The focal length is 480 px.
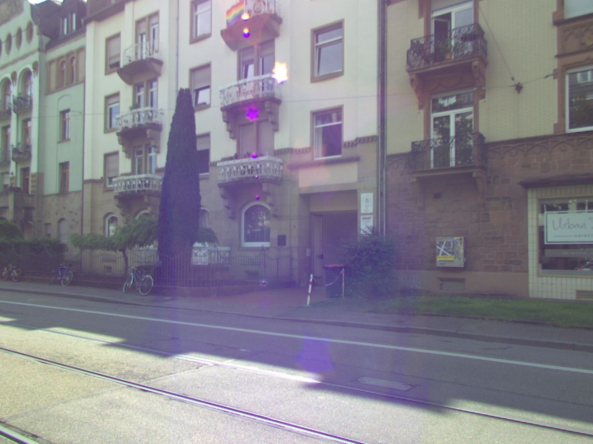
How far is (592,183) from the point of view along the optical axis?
15247 mm

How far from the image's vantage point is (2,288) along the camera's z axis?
63.2 feet

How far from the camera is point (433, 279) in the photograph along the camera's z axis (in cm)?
1758

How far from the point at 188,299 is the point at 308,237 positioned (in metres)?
6.98

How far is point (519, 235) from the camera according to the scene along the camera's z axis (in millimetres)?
16264

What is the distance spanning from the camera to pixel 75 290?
18.2 metres

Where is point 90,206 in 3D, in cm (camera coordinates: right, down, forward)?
(-1271, -89, 2886)

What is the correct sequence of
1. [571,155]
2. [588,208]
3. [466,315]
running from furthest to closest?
[588,208], [571,155], [466,315]

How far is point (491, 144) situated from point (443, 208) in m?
2.56

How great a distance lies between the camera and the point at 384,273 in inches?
681

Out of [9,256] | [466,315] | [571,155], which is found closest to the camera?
[466,315]

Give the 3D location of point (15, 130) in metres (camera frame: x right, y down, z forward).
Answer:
(-20.48, -6.53, 33.88)

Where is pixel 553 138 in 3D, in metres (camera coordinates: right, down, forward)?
(7.98, -2.52, 15.93)

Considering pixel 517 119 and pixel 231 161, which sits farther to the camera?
pixel 231 161

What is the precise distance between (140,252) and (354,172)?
10.6 m

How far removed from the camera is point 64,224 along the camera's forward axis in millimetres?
31028

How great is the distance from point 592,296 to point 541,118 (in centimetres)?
553

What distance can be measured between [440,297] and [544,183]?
4559mm

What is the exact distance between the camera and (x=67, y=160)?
101ft

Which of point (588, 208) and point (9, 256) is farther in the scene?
point (9, 256)

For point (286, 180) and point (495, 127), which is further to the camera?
point (286, 180)

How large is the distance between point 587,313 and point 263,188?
12584 millimetres

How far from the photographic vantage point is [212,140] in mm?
23967
